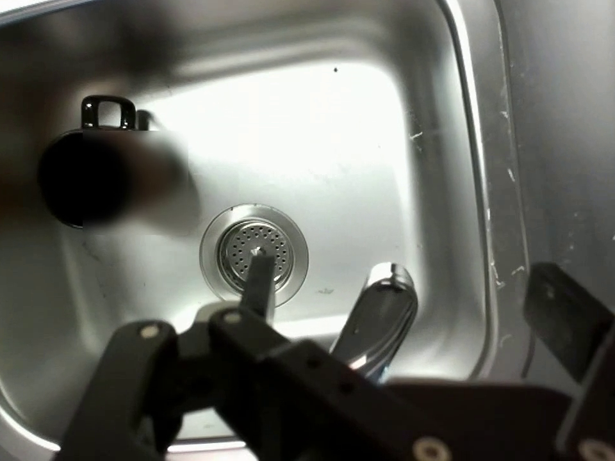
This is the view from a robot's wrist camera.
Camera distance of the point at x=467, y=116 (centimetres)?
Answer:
Around 32.6 centimetres.
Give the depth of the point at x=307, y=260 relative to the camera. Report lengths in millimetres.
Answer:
510 millimetres.
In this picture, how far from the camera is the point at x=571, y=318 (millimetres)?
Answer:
It's roughly 133 millimetres from the lens.
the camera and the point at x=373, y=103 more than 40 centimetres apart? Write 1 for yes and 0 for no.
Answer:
1
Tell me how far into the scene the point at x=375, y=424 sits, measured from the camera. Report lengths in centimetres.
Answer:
It's 7.3 centimetres away.
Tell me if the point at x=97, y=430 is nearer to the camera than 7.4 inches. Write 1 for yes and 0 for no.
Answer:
1
